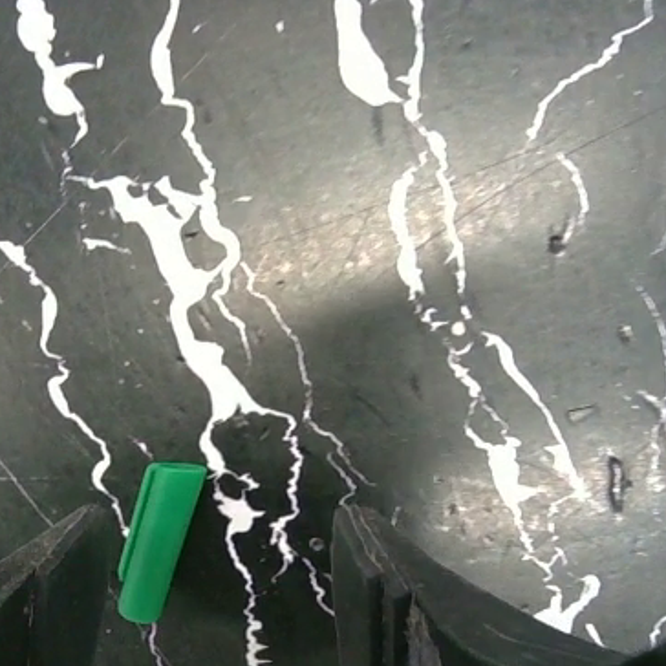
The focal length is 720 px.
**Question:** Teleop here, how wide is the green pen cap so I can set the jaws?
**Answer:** 0.013 metres.

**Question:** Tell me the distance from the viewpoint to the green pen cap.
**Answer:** 0.169 metres.

